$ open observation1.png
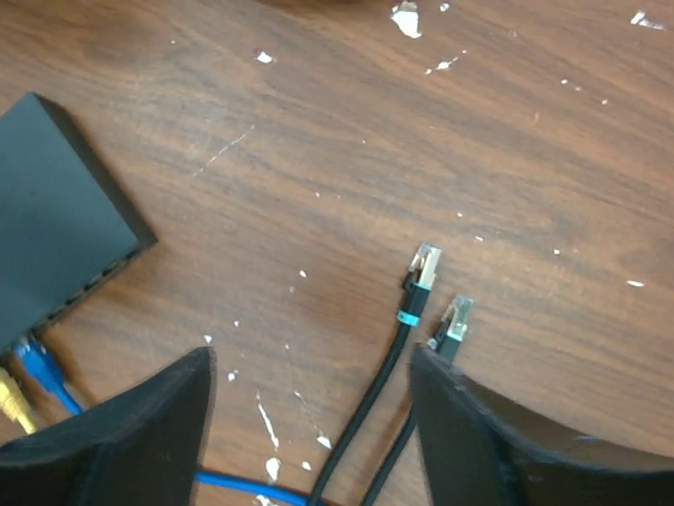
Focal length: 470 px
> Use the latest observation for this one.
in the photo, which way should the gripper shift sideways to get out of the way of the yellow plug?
Right
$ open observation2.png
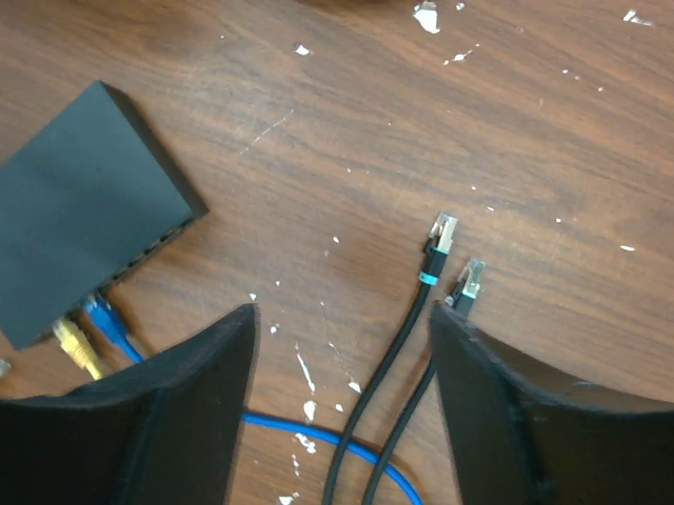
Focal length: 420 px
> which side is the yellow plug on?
Left
